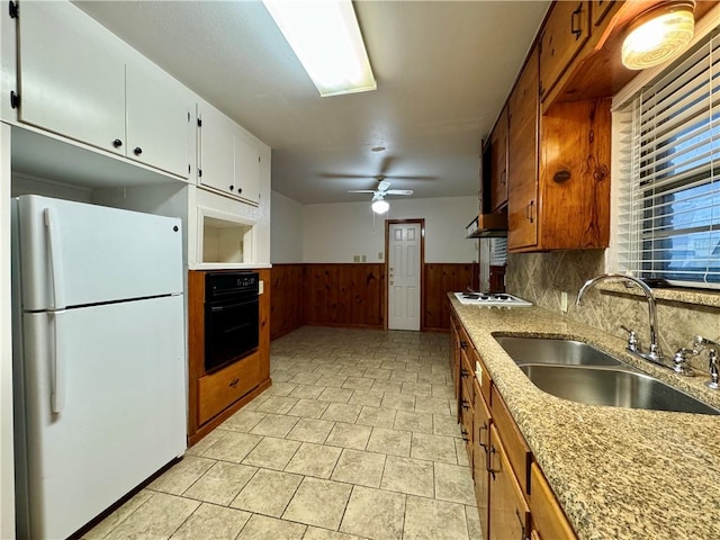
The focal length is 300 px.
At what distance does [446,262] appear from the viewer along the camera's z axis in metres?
5.39

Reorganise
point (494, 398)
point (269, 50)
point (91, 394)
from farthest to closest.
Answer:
point (269, 50) > point (91, 394) > point (494, 398)

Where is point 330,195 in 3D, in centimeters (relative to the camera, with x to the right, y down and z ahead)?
(-50, -126, 512)

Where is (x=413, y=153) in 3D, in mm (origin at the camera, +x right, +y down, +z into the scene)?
(563, -1228, 3195)

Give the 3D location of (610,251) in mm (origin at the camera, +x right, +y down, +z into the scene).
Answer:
(1257, -93, 1521)

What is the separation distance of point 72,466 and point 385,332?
4.45 m

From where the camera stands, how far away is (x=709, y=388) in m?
0.84

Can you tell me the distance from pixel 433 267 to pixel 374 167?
2448mm

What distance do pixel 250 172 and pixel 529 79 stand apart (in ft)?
6.98

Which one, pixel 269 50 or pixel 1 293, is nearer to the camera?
pixel 1 293

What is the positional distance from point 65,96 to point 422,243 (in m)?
4.81

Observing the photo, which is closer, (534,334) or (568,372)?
(568,372)

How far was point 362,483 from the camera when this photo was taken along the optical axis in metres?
1.68

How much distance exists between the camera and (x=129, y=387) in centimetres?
156

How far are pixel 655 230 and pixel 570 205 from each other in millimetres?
339

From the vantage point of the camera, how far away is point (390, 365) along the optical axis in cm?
368

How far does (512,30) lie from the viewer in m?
1.51

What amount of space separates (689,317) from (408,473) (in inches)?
59.4

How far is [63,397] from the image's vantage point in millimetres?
1258

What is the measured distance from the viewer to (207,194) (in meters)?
2.19

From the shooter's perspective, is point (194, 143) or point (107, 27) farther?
point (194, 143)

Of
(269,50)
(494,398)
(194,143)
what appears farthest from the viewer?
(194,143)

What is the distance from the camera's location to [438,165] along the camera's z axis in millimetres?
3613
